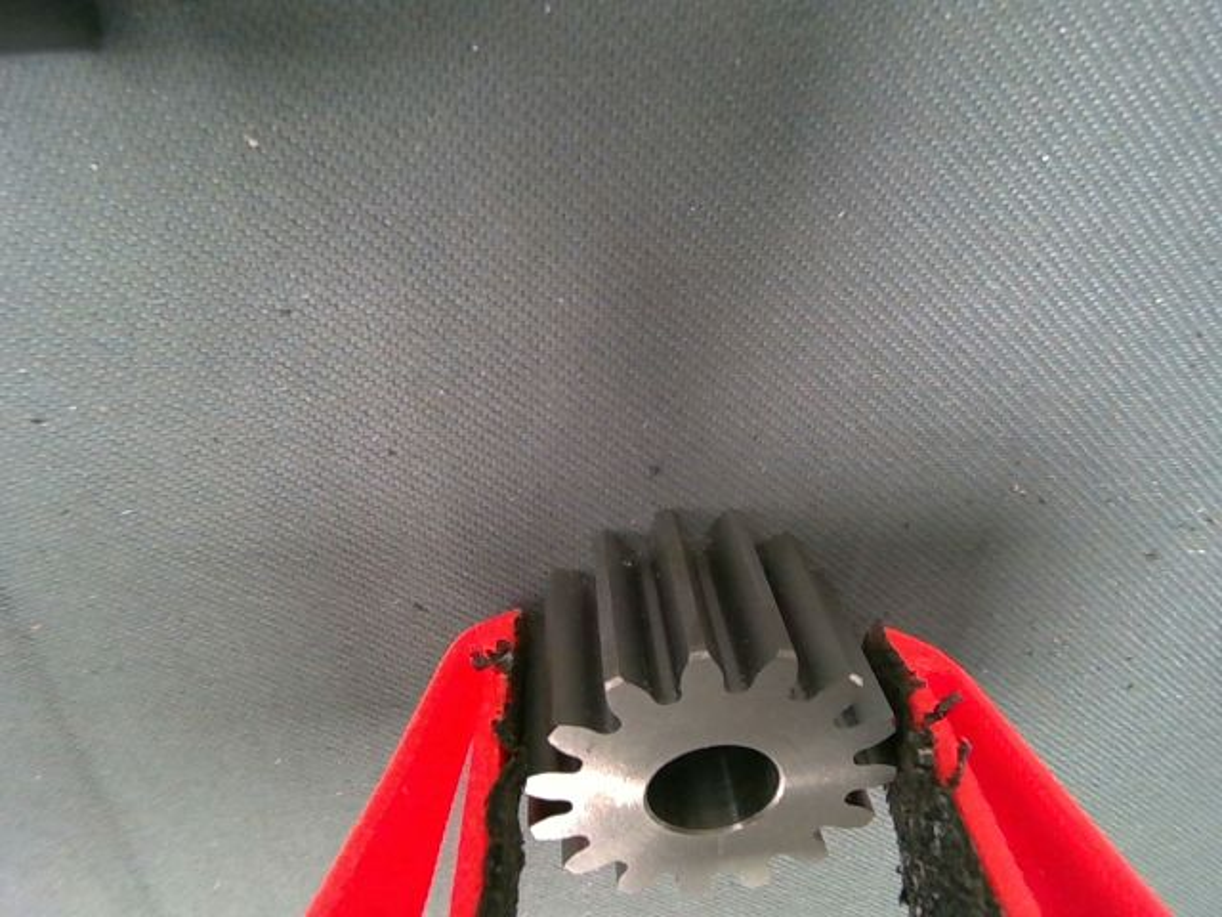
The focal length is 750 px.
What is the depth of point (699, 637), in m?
0.07
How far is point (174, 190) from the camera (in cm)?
7.1
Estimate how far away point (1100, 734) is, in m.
0.13
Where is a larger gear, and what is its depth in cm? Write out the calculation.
Pixel: (711, 711)
Edge pixels: (529, 698), (886, 706)
Size in the image = sqrt((886 - 529)^2 + (706 - 698)^2) = 357 px
Real size ≈ 3.8 cm
Depth = focal length * real size / size in the image = 750 * 3.8 / 357 = 8.0 cm
